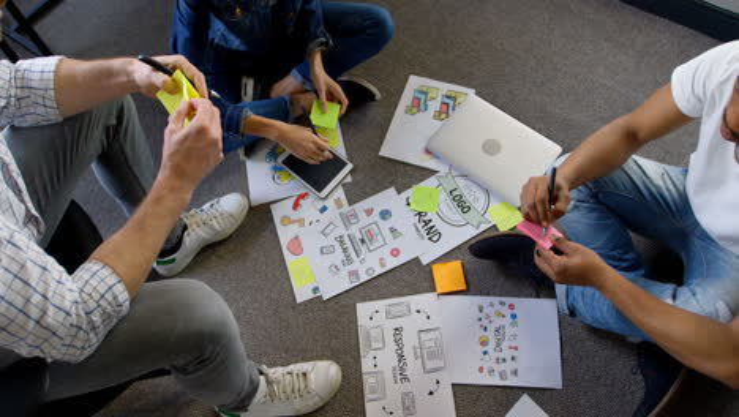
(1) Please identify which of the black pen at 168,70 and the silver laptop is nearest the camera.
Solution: black pen
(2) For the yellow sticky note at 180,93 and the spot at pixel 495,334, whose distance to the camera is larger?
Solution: spot at pixel 495,334
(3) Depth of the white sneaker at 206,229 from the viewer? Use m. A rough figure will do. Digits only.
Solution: 1.4
